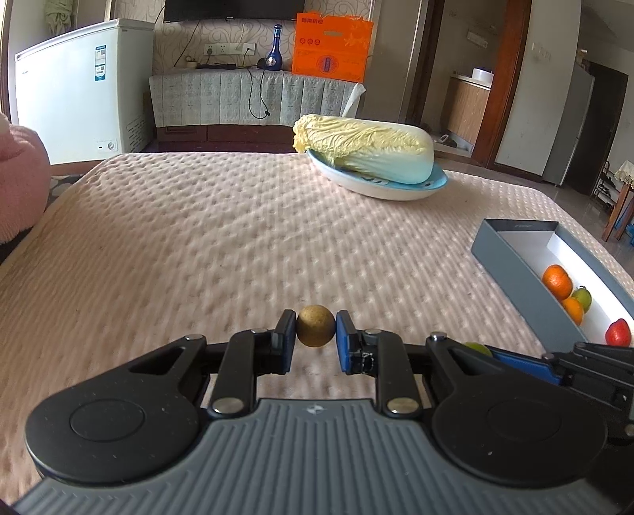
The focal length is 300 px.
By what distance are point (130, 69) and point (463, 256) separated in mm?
1750

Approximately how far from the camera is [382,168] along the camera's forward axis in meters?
0.376

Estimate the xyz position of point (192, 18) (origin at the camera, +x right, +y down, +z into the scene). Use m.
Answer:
(-0.789, -1.473, 1.334)

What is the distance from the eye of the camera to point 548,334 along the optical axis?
18.8 centimetres

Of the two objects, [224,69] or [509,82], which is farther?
[509,82]

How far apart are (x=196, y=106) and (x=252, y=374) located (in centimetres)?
172.2

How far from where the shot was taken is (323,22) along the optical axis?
121.5 cm

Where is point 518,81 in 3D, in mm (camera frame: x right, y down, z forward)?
(1760, -1463, 1818)

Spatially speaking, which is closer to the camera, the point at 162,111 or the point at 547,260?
the point at 547,260

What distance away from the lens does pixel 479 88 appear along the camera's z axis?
7.938ft

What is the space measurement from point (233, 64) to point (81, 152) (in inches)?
42.92

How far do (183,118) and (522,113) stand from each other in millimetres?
2770

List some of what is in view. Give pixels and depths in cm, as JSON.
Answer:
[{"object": "brown round fruit", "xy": [316, 331], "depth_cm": 13.8}]

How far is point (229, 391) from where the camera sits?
6.5 centimetres

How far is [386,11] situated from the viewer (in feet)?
4.898

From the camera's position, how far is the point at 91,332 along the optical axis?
15.3 cm

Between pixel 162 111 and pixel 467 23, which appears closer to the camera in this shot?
pixel 162 111

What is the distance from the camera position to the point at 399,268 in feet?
0.848
